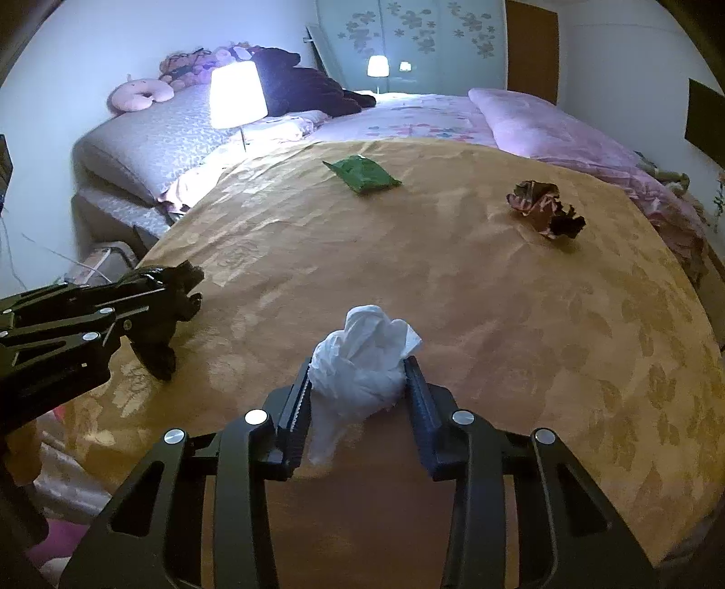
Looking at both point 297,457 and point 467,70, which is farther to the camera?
point 467,70

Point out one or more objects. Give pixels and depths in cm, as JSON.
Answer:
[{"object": "crumpled white tissue", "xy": [360, 358], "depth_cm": 10.7}]

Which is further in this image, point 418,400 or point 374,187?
point 374,187

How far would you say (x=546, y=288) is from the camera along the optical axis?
6.06 inches

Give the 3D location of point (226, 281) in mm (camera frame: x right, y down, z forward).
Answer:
(-94, -12, 181)

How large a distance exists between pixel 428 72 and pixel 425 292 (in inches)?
139.12

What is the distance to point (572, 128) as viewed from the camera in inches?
25.65

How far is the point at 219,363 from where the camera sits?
137mm

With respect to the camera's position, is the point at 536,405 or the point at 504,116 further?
the point at 504,116

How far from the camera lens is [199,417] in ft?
0.379

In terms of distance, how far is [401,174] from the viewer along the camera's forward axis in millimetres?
271

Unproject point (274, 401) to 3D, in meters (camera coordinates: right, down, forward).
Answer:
(-0.029, 0.035, 0.086)

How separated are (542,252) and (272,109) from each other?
4.642ft

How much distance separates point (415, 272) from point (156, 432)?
18.1 centimetres

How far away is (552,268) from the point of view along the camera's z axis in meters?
0.165

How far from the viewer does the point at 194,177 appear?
0.763m

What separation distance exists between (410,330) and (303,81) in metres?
1.525

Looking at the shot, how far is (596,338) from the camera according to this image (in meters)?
0.124
